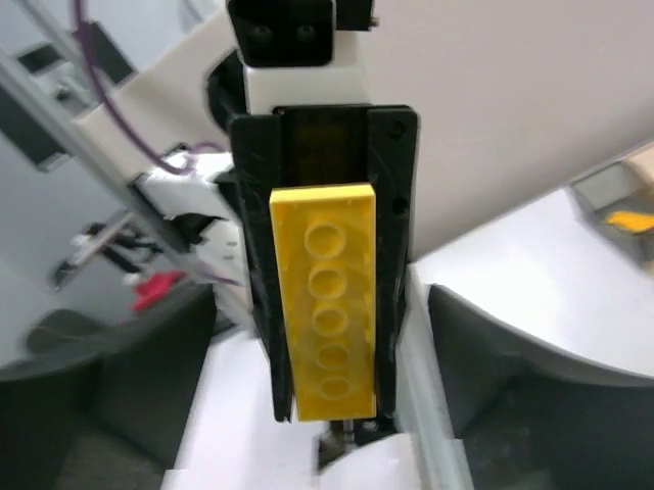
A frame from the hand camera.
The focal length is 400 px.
The yellow brick at (323, 225), left or right of the fingertips, and how much? (in centimetres) Number only. Count right as positive.
Answer:
0.2
